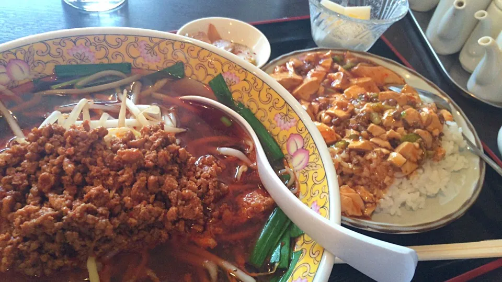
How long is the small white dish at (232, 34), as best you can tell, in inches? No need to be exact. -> About 4 in.
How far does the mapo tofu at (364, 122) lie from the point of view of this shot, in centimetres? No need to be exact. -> 45 cm.
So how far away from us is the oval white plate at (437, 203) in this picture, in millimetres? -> 423 mm or so.
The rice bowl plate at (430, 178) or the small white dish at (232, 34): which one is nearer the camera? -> Looks like the rice bowl plate.
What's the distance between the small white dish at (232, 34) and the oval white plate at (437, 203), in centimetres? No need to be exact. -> Around 30 cm, point to point.
